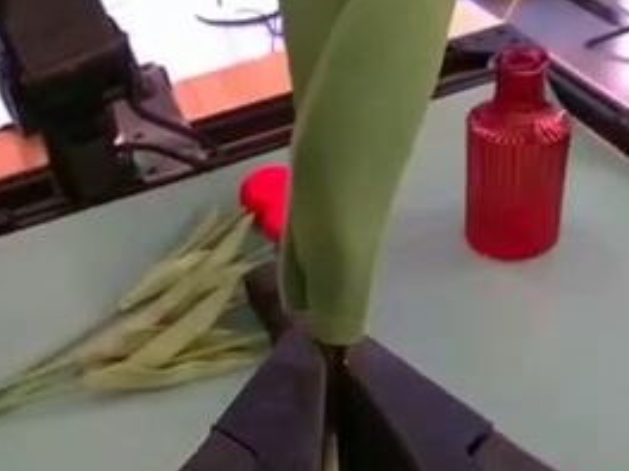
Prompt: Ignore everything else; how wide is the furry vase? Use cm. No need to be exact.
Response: Not in frame

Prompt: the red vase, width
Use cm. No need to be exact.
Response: About 6 cm

